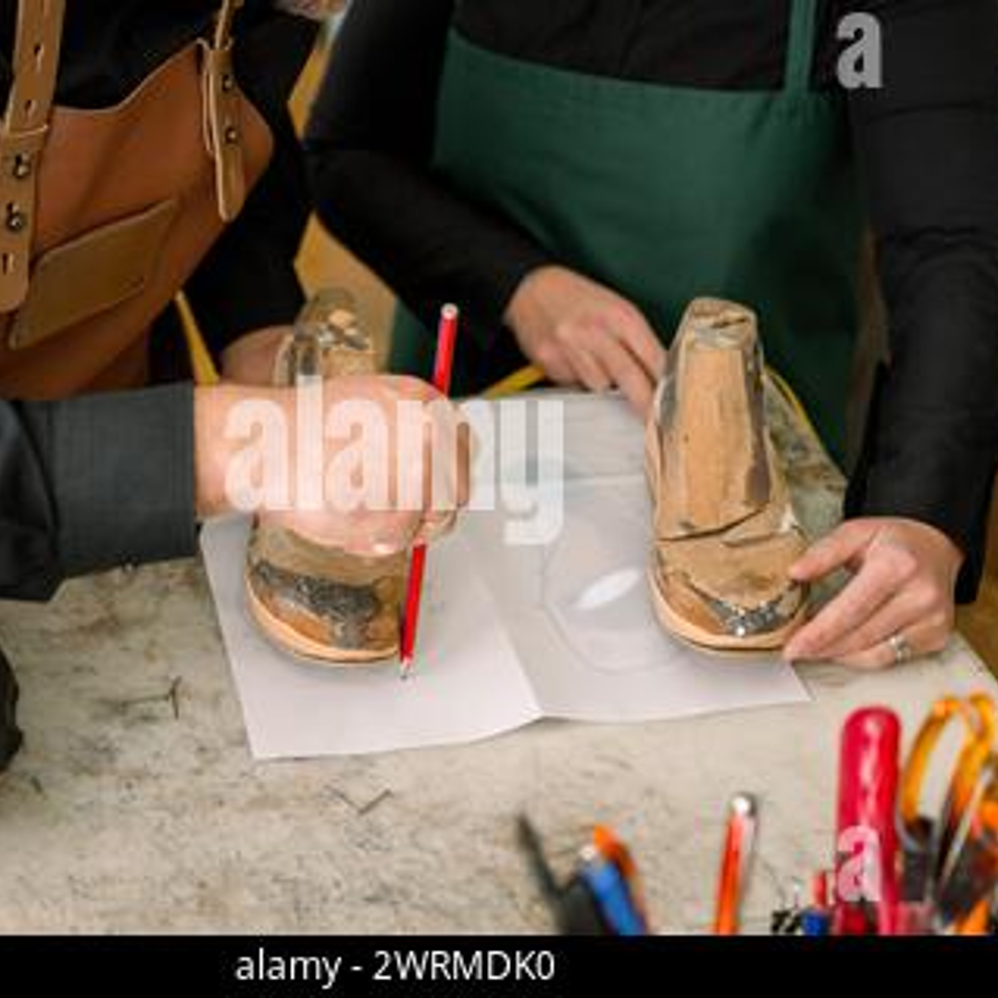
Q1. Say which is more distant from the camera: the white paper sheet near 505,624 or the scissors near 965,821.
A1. white paper sheet

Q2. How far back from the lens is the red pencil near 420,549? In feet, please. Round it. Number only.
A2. 4

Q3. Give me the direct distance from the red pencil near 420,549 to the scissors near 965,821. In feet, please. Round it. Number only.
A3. 1

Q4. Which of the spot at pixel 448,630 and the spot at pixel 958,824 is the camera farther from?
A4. spot at pixel 448,630

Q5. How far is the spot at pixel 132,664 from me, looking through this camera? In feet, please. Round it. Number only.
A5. 4

